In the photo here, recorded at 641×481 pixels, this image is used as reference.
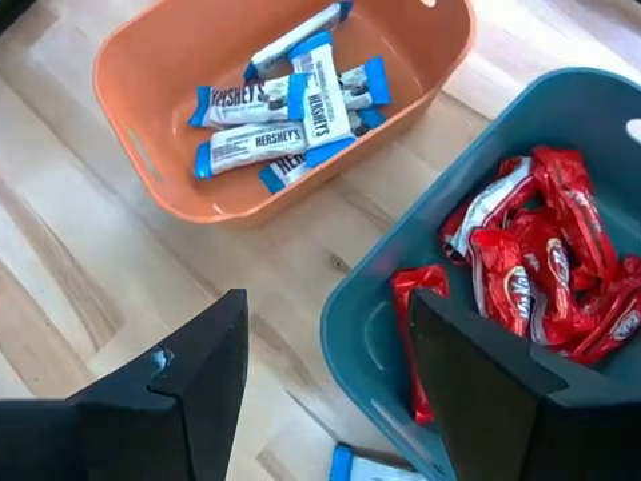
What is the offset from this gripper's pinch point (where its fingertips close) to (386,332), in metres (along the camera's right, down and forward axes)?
(0.036, 0.039, 0.165)

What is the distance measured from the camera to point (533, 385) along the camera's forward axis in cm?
6.4

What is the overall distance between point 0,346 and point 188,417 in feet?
1.10

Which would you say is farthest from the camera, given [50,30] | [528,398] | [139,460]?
[50,30]

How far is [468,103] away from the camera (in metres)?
0.31

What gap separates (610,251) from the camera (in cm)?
25.1

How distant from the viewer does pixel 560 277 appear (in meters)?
0.25

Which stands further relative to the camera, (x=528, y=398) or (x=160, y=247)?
(x=160, y=247)

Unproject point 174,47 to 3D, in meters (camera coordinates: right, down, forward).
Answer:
(-0.099, -0.130, 0.286)

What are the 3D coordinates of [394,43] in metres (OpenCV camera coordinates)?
(0.053, -0.142, 0.313)

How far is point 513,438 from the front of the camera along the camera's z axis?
68 millimetres

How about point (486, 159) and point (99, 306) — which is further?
point (99, 306)

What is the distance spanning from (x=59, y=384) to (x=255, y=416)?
14.5 cm

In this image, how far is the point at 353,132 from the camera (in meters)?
0.29

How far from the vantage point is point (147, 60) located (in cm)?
28.0

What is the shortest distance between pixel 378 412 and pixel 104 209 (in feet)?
0.81

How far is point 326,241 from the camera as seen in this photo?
0.976 ft

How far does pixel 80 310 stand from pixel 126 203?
0.09m

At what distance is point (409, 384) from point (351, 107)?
0.18 m

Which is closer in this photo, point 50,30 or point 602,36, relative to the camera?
point 602,36

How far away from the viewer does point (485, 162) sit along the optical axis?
251 mm

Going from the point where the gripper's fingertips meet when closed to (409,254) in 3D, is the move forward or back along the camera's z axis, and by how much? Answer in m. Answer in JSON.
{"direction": "forward", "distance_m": 0.162}

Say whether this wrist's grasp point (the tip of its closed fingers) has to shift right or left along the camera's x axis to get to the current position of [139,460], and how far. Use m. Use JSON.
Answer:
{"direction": "left", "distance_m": 0.023}

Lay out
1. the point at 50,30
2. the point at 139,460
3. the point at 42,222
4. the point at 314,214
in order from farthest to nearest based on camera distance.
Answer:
the point at 50,30, the point at 42,222, the point at 314,214, the point at 139,460

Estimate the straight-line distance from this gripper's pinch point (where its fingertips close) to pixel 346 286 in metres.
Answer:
0.10

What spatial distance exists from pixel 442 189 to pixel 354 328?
0.10 m

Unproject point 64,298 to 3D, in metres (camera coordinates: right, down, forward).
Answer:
(-0.189, 0.043, 0.309)
